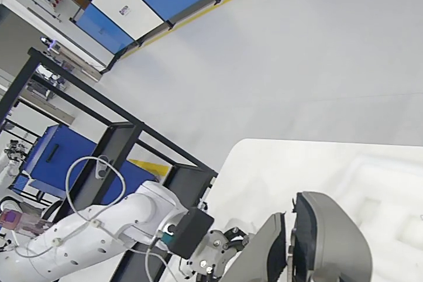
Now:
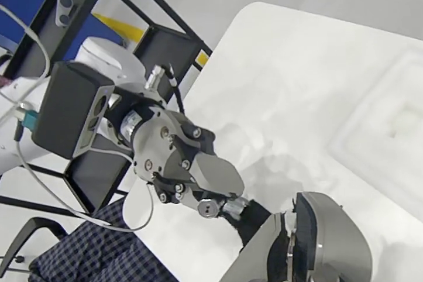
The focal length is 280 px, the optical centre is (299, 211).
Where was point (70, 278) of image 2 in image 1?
out of view
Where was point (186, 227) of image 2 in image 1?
out of view
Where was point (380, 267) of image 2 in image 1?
out of view
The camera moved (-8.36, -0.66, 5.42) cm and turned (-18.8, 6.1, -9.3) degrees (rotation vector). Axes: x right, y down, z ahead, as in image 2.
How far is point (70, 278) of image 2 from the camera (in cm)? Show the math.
In image 1: out of view, so can't triangulate
Estimated depth: about 77.6 cm
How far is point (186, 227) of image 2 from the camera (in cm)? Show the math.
In image 1: out of view, so can't triangulate
Estimated depth: about 58.0 cm
